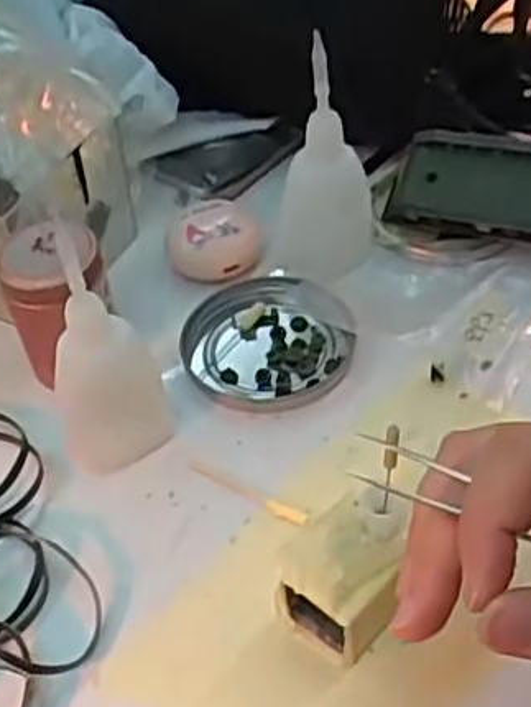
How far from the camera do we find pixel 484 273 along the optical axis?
0.450 metres

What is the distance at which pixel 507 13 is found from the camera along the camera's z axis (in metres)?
0.609

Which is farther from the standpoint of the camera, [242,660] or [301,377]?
[301,377]

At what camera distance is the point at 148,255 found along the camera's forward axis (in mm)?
485

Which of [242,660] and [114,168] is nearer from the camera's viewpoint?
[242,660]

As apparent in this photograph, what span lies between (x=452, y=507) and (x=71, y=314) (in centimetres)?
17.2

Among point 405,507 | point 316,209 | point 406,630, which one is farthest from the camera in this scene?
point 316,209

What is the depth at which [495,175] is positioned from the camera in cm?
46.5

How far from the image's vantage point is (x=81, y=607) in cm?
35.2

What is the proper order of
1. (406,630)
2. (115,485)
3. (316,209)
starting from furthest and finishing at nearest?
(316,209) > (115,485) > (406,630)

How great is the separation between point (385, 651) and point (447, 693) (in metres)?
0.026

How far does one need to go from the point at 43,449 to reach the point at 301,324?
0.135 m

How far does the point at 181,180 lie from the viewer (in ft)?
1.759

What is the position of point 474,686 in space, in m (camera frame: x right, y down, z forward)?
(0.073, 0.116, 0.318)

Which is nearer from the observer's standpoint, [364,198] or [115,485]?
[115,485]

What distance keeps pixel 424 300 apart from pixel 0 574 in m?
0.224

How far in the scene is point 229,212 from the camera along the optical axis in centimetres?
49.2

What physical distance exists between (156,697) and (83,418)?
0.389 feet

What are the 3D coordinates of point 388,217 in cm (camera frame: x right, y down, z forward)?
(6.4, -6.9, 50.0)

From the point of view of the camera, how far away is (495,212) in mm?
458

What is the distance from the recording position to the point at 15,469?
1.343ft

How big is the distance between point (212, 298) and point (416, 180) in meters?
0.121

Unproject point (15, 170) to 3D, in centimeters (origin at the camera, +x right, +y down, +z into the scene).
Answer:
(-11.7, -8.5, 45.3)
